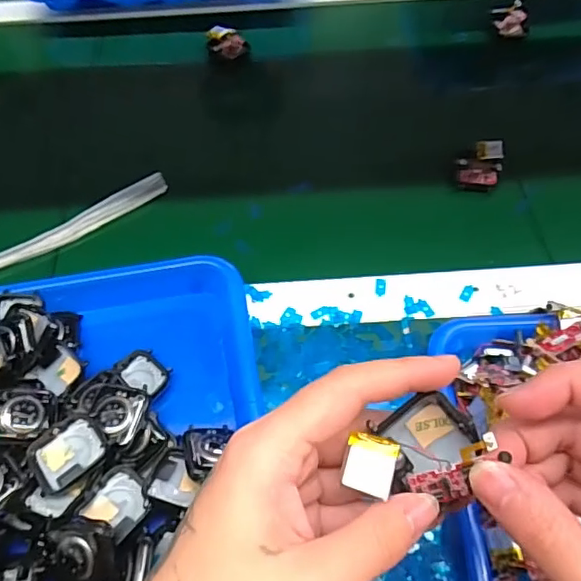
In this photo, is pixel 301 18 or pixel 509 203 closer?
pixel 509 203

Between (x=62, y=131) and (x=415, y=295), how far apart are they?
264.2 centimetres

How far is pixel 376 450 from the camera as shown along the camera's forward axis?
207 millimetres

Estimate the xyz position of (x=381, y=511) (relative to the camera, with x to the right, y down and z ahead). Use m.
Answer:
(0.033, 0.080, 0.199)

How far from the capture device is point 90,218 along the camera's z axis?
47.2 centimetres

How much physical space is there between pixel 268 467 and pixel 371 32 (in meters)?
0.674

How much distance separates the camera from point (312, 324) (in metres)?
0.418

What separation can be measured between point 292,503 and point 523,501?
8.0 centimetres

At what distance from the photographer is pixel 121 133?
1.982m

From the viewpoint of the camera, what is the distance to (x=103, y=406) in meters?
0.346

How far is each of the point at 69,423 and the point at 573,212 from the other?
52.4 cm

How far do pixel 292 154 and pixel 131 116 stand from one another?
0.966 meters

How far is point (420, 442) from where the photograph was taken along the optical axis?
0.224 m

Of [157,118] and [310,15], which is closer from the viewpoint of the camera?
[310,15]

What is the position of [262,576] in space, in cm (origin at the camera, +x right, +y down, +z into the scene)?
(-0.9, 9.1, 17.4)

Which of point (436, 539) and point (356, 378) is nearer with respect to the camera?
point (356, 378)

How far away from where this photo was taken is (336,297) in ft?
1.410

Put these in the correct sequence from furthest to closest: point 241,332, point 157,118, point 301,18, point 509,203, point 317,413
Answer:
1. point 157,118
2. point 301,18
3. point 509,203
4. point 241,332
5. point 317,413

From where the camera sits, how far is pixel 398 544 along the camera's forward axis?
0.195m

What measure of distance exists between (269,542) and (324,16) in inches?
26.21

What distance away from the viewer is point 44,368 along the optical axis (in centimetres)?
38.1

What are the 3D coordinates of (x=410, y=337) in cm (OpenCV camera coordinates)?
(9.0, 3.5, 41.2)

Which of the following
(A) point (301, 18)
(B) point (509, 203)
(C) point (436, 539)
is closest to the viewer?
(C) point (436, 539)
